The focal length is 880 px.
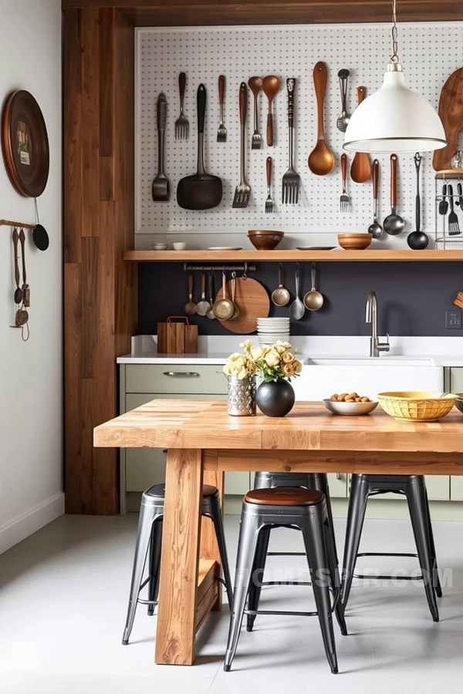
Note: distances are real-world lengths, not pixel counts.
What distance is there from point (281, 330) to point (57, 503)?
1.69m

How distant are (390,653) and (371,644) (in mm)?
102

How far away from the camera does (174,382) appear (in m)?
5.09

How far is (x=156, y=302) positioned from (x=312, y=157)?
4.46 ft

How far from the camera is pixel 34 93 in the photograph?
183 inches

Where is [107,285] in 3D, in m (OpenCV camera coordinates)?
(-0.72, -0.36, 5.11)

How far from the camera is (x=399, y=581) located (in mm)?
3889

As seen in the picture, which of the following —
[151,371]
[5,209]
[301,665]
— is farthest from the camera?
[151,371]

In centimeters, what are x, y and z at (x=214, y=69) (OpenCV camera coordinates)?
(-11, -175, 555)

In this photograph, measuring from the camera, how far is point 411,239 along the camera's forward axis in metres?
5.37

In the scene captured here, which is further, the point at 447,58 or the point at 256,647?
the point at 447,58

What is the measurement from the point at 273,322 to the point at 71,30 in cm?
208

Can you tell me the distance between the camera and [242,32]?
550cm

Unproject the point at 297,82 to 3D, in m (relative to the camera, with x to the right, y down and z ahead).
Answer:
(0.41, -1.66, 5.50)

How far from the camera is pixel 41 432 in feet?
15.8

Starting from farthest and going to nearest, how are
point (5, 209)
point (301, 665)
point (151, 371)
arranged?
point (151, 371)
point (5, 209)
point (301, 665)

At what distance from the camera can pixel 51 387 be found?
4969mm

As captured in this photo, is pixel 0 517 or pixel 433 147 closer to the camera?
pixel 433 147

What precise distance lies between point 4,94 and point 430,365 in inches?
106

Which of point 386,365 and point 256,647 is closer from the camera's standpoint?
point 256,647

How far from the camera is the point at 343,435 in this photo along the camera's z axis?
9.10ft

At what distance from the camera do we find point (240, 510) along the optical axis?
16.9 ft

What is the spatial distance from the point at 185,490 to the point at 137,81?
345 cm
